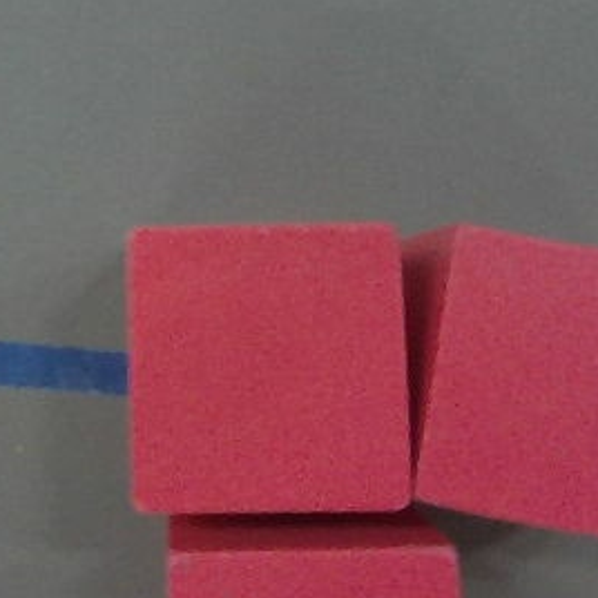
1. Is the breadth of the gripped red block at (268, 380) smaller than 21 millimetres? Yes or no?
no
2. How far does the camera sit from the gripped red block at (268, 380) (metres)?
0.183 metres
